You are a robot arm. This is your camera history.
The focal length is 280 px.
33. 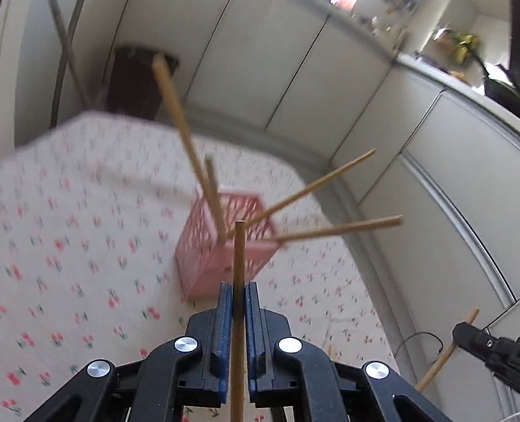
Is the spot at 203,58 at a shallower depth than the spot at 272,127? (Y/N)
Y
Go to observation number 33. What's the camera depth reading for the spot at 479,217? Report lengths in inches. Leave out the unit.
25.3
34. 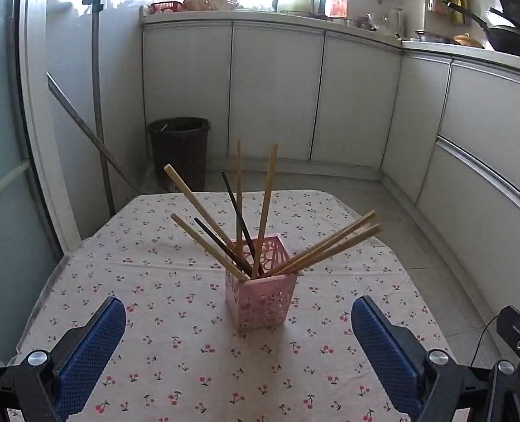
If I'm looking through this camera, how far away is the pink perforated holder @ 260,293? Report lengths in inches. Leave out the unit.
12.0
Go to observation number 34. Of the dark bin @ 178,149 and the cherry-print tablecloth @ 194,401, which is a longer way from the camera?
dark bin
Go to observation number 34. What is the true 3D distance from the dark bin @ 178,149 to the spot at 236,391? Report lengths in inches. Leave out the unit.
35.5
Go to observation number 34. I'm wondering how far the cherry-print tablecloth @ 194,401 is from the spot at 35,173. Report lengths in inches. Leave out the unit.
16.4
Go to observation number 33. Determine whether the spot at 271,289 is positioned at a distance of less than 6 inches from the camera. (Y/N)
N
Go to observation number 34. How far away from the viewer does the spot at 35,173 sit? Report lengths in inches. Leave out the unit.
13.6
